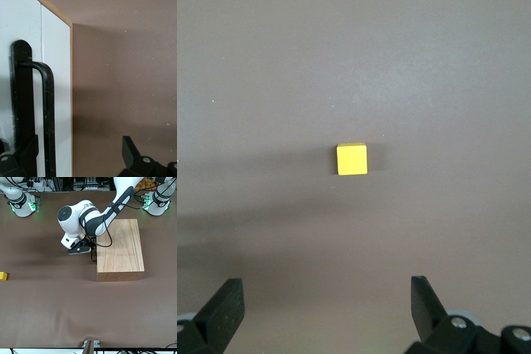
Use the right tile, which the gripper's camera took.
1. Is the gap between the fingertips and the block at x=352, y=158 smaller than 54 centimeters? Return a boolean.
True
